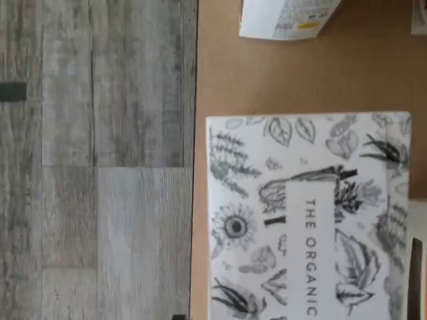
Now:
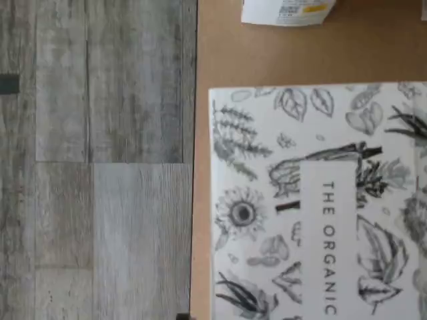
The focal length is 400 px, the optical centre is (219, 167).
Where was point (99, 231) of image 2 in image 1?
[103, 233]
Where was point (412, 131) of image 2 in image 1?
[384, 155]
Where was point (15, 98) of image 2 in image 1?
[22, 105]
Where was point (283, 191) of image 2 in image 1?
[271, 207]
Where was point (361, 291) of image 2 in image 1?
[338, 294]
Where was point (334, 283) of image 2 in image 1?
[315, 288]
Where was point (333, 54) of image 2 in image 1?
[327, 66]
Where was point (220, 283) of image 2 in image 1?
[216, 287]
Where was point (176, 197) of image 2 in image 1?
[177, 200]
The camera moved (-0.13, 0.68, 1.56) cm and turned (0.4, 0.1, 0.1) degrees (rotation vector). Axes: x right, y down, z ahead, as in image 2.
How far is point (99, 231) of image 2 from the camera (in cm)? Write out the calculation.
Match in image 1: (103, 233)
Lens distortion: small
With the camera's turn undone = (103, 233) rotated by (-0.4, -0.1, -0.1) degrees = (102, 236)
Disparity in y = 236 - 231 = 5 px, too small to triangulate
Depth by eye ~ 37.0 cm
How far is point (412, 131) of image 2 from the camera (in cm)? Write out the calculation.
Match in image 1: (384, 155)
Lens distortion: small
With the camera's turn undone = (384, 155) rotated by (-0.4, -0.1, -0.1) degrees = (383, 158)
Disparity in x = 383 - 412 = -29 px
Pixels from centre = 383 - 219 = 164 px
Depth = (focal length * move right - pixels from centre * move ahead) / disparity = (400 * (-0.13) - 164 * 1.56) / (-29) = (-52 - 255.84) / (-29) = -307.84 / (-29) = 10.6 cm
